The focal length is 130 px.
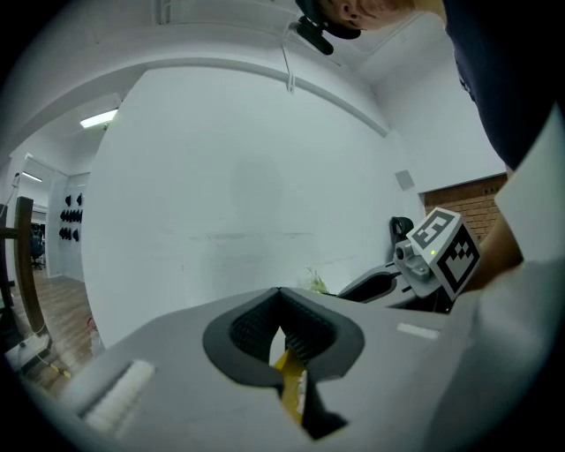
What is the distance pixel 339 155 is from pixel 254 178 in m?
0.586

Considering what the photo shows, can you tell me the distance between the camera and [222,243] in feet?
1.554

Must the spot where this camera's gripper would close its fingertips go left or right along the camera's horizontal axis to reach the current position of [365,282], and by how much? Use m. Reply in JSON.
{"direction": "right", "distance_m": 0.122}

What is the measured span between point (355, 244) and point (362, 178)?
468 millimetres

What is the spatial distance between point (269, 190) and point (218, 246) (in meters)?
0.310

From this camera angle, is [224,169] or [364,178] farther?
[364,178]

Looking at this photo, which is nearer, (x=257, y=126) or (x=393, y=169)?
(x=257, y=126)

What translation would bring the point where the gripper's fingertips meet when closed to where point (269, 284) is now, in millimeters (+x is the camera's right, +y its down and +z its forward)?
(-55, 199, 416)

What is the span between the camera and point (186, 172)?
437mm

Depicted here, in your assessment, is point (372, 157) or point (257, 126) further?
point (372, 157)

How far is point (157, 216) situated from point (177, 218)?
0.261 ft

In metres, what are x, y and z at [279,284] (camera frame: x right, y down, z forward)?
(-0.007, 0.258, 0.540)

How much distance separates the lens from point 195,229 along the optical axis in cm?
44.0

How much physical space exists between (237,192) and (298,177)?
11.94 inches

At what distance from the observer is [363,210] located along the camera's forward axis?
0.790 meters

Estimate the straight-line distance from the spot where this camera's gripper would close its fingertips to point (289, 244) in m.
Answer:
0.465

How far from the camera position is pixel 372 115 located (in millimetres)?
1005

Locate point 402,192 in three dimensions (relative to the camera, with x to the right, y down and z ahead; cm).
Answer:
(128.7, -33.6, 111.0)

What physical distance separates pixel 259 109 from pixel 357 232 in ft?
2.957

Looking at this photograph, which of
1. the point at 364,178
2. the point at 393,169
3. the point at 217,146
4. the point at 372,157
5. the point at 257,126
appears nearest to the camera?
the point at 217,146

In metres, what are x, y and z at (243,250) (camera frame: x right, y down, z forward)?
(-0.147, 0.101, 0.500)

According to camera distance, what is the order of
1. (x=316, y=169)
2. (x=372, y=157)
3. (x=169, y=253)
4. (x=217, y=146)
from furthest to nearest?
(x=372, y=157) → (x=316, y=169) → (x=217, y=146) → (x=169, y=253)

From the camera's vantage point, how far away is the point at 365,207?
2.627ft

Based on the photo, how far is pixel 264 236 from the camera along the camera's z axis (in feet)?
1.758

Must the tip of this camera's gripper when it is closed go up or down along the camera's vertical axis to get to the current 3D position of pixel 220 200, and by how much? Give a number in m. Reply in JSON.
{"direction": "up", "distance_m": 0.144}

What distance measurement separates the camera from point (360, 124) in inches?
37.41

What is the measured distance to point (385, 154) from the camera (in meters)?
1.059
